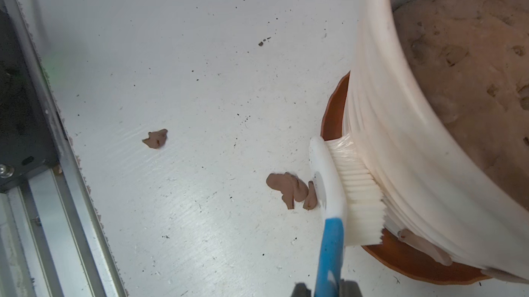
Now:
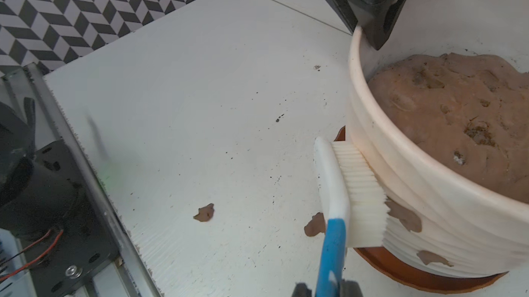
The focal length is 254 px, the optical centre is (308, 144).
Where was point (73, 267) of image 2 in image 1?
[2, 166]
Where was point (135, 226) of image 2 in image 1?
[77, 134]
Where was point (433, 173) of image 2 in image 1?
moved
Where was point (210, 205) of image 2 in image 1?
[163, 131]
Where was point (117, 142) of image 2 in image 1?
[68, 27]
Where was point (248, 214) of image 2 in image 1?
[204, 153]
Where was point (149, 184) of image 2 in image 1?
[99, 90]
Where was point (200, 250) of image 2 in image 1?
[144, 179]
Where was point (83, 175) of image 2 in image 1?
[23, 60]
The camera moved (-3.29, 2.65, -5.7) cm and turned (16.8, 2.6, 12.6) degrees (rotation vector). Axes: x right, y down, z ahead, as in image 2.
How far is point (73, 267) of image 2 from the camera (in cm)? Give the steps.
In image 1: (2, 166)
Lens distortion: small, but non-square pixels can throw off triangulation
Depth by eye: about 24.3 cm
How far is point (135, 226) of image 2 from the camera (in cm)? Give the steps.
In image 1: (77, 134)
Lens distortion: small, but non-square pixels can throw off triangulation
Depth by eye: about 27.7 cm
